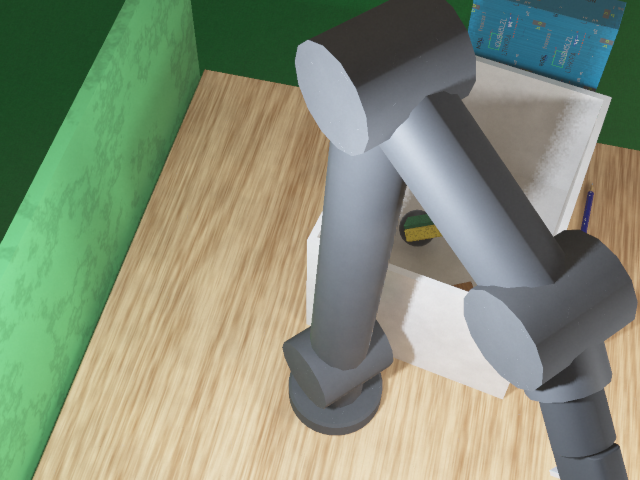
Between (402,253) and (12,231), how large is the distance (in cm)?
60.0

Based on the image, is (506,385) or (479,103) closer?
(506,385)

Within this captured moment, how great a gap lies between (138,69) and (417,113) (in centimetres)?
75.0

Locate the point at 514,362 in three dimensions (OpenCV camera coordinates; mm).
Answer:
(163, 102, 796)

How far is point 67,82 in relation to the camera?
2829 mm

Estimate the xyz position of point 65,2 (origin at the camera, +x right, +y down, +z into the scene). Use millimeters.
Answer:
(-808, -754, 3020)

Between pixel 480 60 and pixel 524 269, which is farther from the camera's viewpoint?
pixel 480 60

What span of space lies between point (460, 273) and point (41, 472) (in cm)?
66.3

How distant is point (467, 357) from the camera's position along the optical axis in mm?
1280

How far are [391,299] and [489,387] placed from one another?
20.6 cm

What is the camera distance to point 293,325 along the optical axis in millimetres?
1392

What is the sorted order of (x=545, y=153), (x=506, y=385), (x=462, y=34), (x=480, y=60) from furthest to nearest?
(x=545, y=153) → (x=480, y=60) → (x=506, y=385) → (x=462, y=34)

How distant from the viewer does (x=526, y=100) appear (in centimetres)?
141.5

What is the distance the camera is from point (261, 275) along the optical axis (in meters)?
1.440

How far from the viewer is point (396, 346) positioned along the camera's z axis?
4.384 feet

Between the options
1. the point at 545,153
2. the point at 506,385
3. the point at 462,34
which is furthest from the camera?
the point at 545,153

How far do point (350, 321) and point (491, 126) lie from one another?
21.75 inches

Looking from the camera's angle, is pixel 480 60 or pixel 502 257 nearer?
pixel 502 257

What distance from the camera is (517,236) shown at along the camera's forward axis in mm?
760

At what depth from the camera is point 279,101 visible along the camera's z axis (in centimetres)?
163.6

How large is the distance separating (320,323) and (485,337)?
0.319 metres

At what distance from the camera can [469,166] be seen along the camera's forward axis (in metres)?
0.745

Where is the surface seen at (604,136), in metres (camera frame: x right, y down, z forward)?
(0.821, -0.299, 2.744)
